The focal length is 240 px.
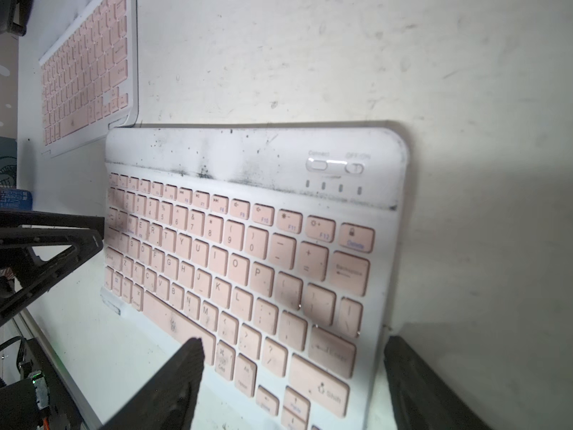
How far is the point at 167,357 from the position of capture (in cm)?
18.7

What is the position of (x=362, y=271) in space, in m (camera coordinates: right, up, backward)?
(0.032, -0.022, -0.100)

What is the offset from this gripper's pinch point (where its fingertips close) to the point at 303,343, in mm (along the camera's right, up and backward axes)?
(5, -7, -19)

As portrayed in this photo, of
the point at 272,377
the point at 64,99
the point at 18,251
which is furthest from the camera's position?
the point at 64,99

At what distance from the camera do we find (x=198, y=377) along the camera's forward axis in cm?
9.4

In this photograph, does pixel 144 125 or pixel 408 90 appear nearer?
pixel 408 90

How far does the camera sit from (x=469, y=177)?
3.29 inches

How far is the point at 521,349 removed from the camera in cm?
7.8

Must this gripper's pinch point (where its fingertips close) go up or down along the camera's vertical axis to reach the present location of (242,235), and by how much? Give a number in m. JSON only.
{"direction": "up", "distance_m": 0.039}

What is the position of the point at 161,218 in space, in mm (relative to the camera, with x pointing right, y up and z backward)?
(-90, -2, -177)

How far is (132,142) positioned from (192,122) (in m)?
0.075

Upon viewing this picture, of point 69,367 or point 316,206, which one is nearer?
point 316,206

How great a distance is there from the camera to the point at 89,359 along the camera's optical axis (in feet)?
0.911

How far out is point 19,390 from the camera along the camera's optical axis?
320mm

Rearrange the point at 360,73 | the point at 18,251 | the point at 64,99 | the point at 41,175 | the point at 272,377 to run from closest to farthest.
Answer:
the point at 360,73
the point at 272,377
the point at 18,251
the point at 64,99
the point at 41,175

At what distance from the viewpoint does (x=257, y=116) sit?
0.130 meters

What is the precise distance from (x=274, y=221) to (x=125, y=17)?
224mm

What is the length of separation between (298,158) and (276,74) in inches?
1.73

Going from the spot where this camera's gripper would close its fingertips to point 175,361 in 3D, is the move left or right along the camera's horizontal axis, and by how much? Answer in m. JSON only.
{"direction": "left", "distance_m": 0.040}

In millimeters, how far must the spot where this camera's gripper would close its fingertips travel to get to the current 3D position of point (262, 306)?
36

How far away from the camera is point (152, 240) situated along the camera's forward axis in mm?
184

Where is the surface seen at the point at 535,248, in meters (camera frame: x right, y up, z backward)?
(0.080, -0.010, -0.075)

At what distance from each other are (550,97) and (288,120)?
94 mm

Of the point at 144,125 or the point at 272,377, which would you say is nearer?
the point at 272,377

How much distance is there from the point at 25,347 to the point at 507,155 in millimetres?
592

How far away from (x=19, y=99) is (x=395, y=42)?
622mm

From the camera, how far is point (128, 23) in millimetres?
207
